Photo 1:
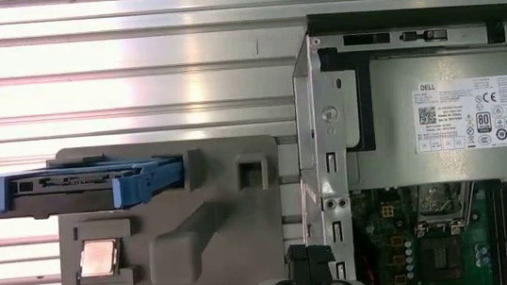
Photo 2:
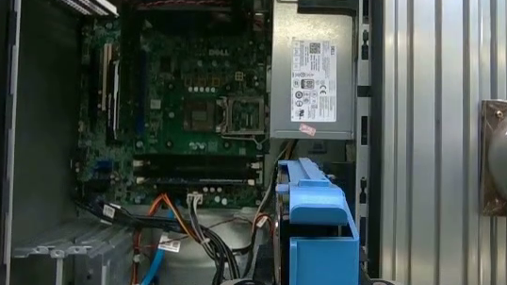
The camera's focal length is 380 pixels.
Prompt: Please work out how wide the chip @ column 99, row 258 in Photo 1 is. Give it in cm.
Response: 3.4 cm.

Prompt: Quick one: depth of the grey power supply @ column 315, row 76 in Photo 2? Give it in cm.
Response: 35.3 cm.

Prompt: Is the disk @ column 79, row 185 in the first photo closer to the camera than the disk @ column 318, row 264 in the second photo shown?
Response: No.

